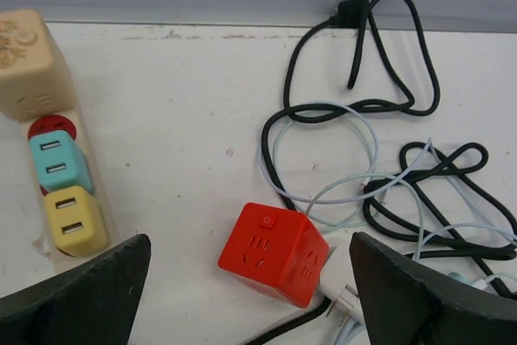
Operator: Find the beige cube adapter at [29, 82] in the image. Is the red cube socket to the right or left of it?
Robot: right
Operator: Up or down in the image: which way must the beige cube adapter move to reach the red cube socket?
Robot: down
